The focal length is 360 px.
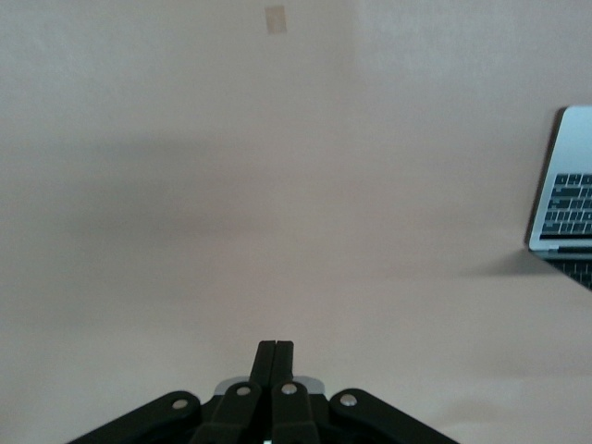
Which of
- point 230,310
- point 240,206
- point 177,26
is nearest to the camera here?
point 177,26

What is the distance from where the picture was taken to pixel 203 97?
1.533 ft

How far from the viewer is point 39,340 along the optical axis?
2.000 feet

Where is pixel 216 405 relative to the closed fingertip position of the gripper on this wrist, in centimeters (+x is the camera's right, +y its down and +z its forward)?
(-1.6, -0.4, -4.9)

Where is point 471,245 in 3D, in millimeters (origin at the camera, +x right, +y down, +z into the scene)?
(266, 30, 550)

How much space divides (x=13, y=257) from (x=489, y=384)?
838 mm

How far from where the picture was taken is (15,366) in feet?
2.07

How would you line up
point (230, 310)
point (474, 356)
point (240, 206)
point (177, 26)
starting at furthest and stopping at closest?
point (474, 356), point (230, 310), point (240, 206), point (177, 26)

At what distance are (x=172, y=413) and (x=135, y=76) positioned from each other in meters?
0.46

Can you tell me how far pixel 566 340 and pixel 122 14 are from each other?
842mm

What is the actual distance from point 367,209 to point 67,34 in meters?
0.45

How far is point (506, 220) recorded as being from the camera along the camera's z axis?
535mm

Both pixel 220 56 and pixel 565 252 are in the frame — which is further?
pixel 565 252

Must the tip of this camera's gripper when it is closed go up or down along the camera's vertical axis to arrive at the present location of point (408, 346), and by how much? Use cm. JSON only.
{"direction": "down", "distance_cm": 14.7}

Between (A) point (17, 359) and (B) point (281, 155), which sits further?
(A) point (17, 359)

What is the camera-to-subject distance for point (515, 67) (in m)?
0.46

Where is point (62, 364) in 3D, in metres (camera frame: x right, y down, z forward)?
(-0.420, 0.246, 0.630)

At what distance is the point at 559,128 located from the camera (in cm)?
48.1

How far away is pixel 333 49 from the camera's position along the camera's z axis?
0.45m

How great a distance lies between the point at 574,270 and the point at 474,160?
0.23 meters

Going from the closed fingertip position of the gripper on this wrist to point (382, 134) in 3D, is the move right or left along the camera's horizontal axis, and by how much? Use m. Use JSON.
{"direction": "right", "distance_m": 0.124}

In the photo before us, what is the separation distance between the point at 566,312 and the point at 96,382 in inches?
32.72

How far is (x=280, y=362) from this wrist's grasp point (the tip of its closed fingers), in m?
0.03

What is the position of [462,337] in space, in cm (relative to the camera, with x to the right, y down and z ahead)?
(28.3, 19.2, 61.5)

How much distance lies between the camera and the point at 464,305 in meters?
0.59

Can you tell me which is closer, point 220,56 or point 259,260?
point 220,56

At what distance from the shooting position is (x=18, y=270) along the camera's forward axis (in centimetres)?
55.9
